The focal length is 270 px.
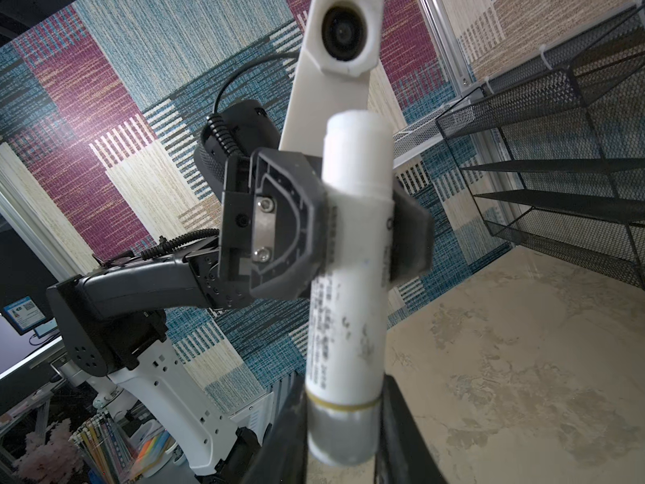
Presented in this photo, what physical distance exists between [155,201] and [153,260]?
0.45 m

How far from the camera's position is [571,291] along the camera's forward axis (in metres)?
0.48

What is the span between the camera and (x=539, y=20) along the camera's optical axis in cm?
41.7

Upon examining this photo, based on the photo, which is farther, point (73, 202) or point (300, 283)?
point (73, 202)

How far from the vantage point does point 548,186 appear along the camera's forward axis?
1.819 ft

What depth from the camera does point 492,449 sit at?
0.35 metres

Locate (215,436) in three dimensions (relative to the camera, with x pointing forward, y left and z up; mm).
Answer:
(423, 158, -271)

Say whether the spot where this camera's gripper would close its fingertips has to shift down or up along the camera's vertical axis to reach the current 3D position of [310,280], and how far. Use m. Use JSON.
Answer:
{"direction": "up", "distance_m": 0.038}

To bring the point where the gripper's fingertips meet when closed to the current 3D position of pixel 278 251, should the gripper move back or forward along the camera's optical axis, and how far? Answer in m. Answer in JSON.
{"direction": "forward", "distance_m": 0.030}

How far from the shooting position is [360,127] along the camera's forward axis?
7.4 centimetres

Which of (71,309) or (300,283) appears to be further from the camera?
(71,309)

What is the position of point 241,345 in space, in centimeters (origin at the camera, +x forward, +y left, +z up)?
(76.5, 21.6, -26.4)

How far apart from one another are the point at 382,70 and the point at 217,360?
0.82m

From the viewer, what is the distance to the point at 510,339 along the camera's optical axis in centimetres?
47.1

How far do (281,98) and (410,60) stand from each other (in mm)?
326

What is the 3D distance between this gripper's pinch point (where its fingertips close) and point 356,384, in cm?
2.3

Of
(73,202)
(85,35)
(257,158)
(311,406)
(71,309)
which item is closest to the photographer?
(311,406)

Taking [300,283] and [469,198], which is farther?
[469,198]

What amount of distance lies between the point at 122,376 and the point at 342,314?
41.4cm

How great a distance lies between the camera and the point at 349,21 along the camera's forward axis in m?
0.12

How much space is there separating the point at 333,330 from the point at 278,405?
0.72 m

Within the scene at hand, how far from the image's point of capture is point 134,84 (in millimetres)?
623

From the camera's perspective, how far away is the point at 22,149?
0.64 m

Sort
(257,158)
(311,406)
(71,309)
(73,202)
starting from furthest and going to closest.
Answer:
(73,202) > (71,309) > (257,158) > (311,406)

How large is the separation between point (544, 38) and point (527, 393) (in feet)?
1.76

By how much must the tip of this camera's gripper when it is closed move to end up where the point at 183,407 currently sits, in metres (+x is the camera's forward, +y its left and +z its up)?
(0.311, 0.202, -0.171)

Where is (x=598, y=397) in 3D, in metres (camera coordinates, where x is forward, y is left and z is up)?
(0.329, -0.360, -0.190)
